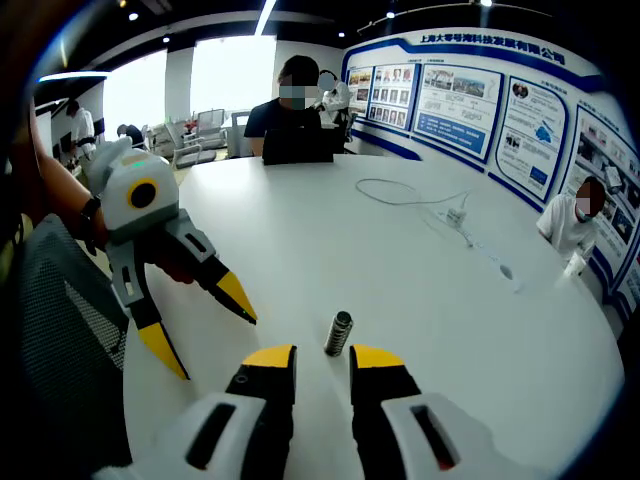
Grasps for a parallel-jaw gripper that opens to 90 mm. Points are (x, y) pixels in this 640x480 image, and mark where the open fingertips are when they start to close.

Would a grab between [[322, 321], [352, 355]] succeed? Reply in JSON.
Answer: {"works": true}

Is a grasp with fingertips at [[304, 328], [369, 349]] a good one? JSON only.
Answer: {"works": true}

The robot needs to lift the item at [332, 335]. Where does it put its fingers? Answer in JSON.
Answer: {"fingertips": [[316, 330], [359, 344]]}

